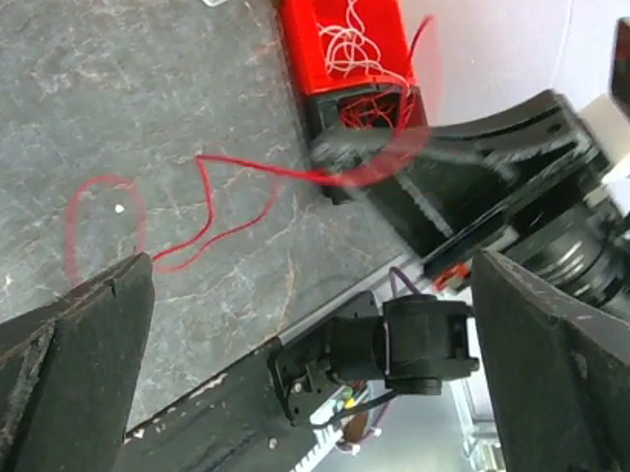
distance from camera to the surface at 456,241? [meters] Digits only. 0.295
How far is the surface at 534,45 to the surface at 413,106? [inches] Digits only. 6.8
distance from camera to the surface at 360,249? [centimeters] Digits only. 72.2
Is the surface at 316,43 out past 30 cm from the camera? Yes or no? Yes
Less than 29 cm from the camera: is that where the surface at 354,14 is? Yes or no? No
